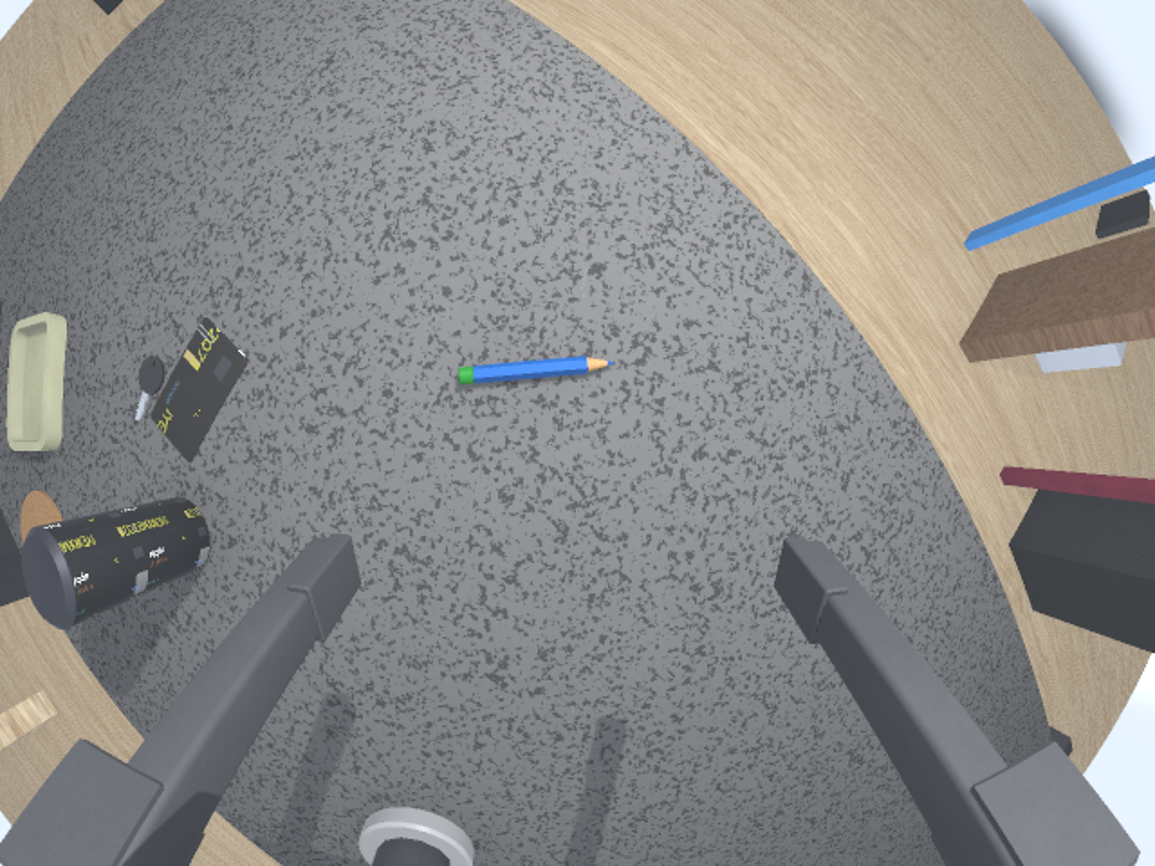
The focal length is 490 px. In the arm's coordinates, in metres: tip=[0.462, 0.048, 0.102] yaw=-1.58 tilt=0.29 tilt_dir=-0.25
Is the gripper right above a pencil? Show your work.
Pencil: at (529, 368)
Where the gripper would land: (548, 486)
Error right in the image: about -0.012 m
Error up in the image: about 0.067 m
Image right, in the arm's axes = (cos(yaw), sin(yaw)) = (cos(-1.58), sin(-1.58)) = (-0.009, -1.000)
Image up, in the arm's axes = (-sin(yaw), cos(yaw)) = (1.000, -0.009)
Move = error right * image right + error up * image up = -0.012 * (-0.009, -1.000) + 0.067 * (1.000, -0.009) = (0.067, 0.011) m
New position = tip + move = (0.462, 0.048) + (0.067, 0.011) = (0.529, 0.059) m
Length of the move = sqrt(0.067^2 + 0.011^2) = 0.068 m
Lined up (within 0.02 m)? 0.068 >= 0.02, so no
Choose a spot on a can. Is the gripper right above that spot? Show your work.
Can: at (110, 558)
Where the gripper would land: (548, 486)
Error right in the image: about -0.231 m
Error up in the image: about -0.033 m
Image right, in the arm's axes = (cos(yaw), sin(yaw)) = (cos(-1.58), sin(-1.58)) = (-0.009, -1.000)
Image up, in the arm's axes = (-sin(yaw), cos(yaw)) = (1.000, -0.009)
Move = error right * image right + error up * image up = -0.231 * (-0.009, -1.000) + (-0.033) * (1.000, -0.009) = (-0.031, 0.231) m
New position = tip + move = (0.462, 0.048) + (-0.031, 0.231) = (0.431, 0.279) m
Length of the move = sqrt((-0.031)^2 + 0.231^2) = 0.233 m
Lined up (within 0.02 m)? 0.233 >= 0.02, so no
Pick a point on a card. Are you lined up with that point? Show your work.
Card: at (197, 388)
Where the gripper would land: (548, 486)
Error right in the image: about -0.240 m
Error up in the image: about 0.059 m
Image right, in the arm's axes = (cos(yaw), sin(yaw)) = (cos(-1.58), sin(-1.58)) = (-0.009, -1.000)
Image up, in the arm's axes = (-sin(yaw), cos(yaw)) = (1.000, -0.009)
Move = error right * image right + error up * image up = -0.240 * (-0.009, -1.000) + 0.059 * (1.000, -0.009) = (0.061, 0.239) m
New position = tip + move = (0.462, 0.048) + (0.061, 0.239) = (0.523, 0.287) m
Length of the move = sqrt(0.061^2 + 0.239^2) = 0.247 m
Lined up (within 0.02 m)? 0.247 >= 0.02, so no
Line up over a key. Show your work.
Key: at (150, 381)
Where the gripper would land: (548, 486)
Error right in the image: about -0.287 m
Error up in the image: about 0.065 m
Image right, in the arm's axes = (cos(yaw), sin(yaw)) = (cos(-1.58), sin(-1.58)) = (-0.009, -1.000)
Image up, in the arm's axes = (-sin(yaw), cos(yaw)) = (1.000, -0.009)
Move = error right * image right + error up * image up = -0.287 * (-0.009, -1.000) + 0.065 * (1.000, -0.009) = (0.068, 0.286) m
New position = tip + move = (0.462, 0.048) + (0.068, 0.286) = (0.530, 0.334) m
Length of the move = sqrt(0.068^2 + 0.286^2) = 0.294 m
Lined up to begin with (within 0.02 m)? 0.294 >= 0.02, so no
